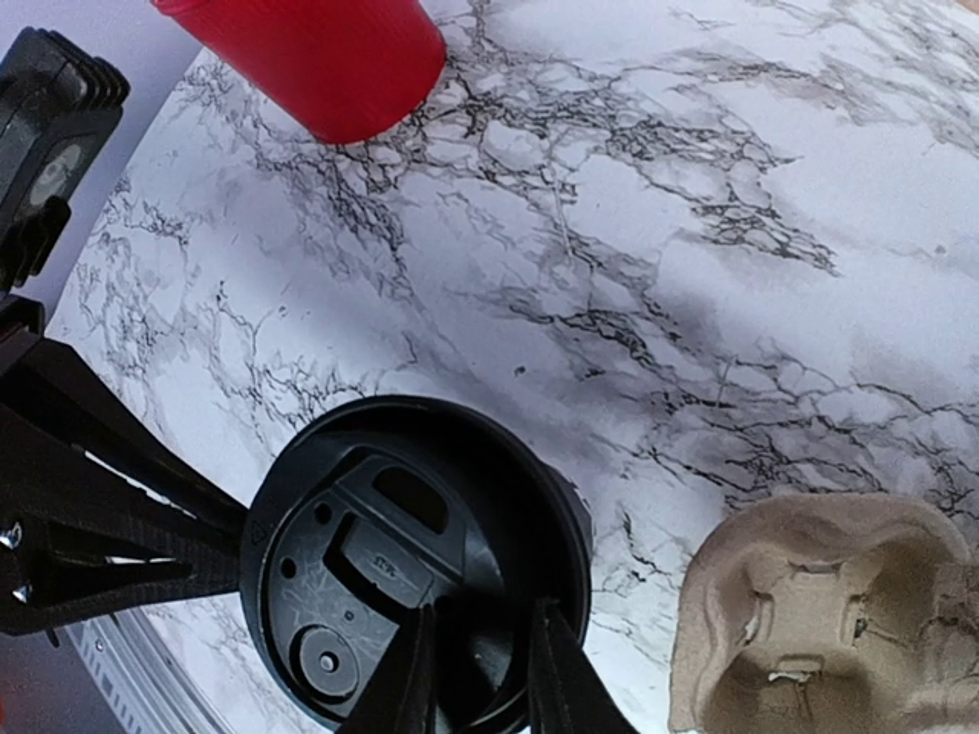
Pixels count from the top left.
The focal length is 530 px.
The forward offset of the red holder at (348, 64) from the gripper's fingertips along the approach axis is 21.7 cm.
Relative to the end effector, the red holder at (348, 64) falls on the left.
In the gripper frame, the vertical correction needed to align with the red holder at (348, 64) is 12.1 cm up.
